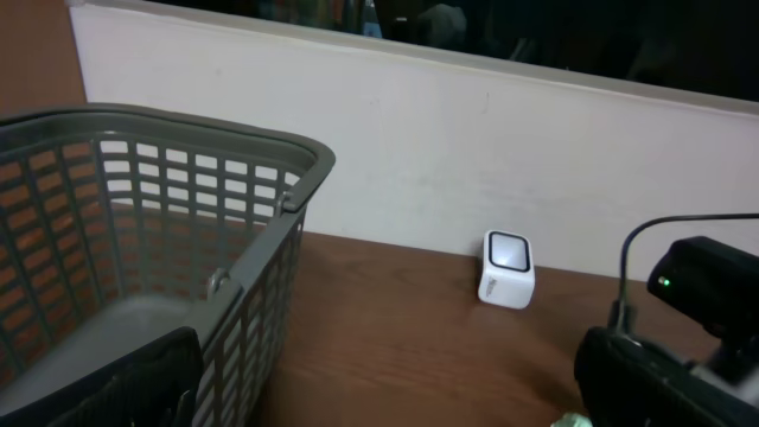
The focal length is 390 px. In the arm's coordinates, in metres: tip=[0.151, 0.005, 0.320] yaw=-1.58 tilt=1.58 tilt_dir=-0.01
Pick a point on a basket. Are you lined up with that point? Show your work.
Basket: at (154, 197)
Spot straight below the gripper: below the image
Error right in the image ≈ -0.248 m
Error up in the image ≈ 0.342 m
Image right, in the arm's axes = (cos(yaw), sin(yaw)) = (cos(-1.58), sin(-1.58)) = (-0.009, -1.000)
Image up, in the arm's axes = (-sin(yaw), cos(yaw)) = (1.000, -0.009)
Move = error right * image right + error up * image up = -0.248 * (-0.009, -1.000) + 0.342 * (1.000, -0.009) = (0.344, 0.245) m
New position = tip + move = (0.151, 0.005) + (0.344, 0.245) = (0.495, 0.250) m
Length of the move = sqrt(0.344^2 + 0.245^2) = 0.422 m
Lined up (within 0.02 m)? 0.422 >= 0.02, so no
